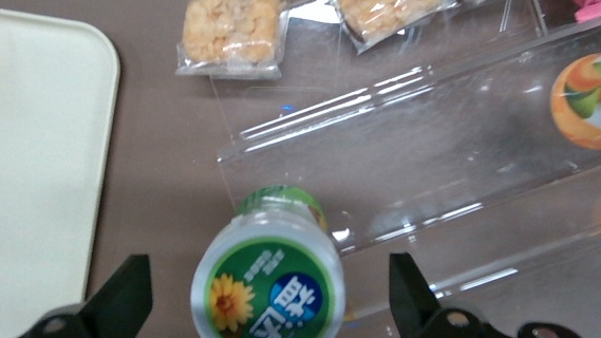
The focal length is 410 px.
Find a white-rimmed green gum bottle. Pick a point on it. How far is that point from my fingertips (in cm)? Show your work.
Where the fingertips would meet: pixel (273, 257), depth ≈ 15.5 cm
White-rimmed green gum bottle: pixel (271, 292), depth ≈ 14.1 cm
Forward = object depth - fingertip depth = 14.1 - 15.5 = -1.4 cm
Right of the fingertips ≈ 0.0 cm
Down from the fingertips ≈ 0.7 cm
Total distance = sqrt(forward^2 + right^2 + down^2) = sqrt((-1.4)^2 + 0.0^2 + 0.7^2) = 1.6 cm
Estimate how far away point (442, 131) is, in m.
0.310
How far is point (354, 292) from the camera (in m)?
0.311
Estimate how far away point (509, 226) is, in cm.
31.0
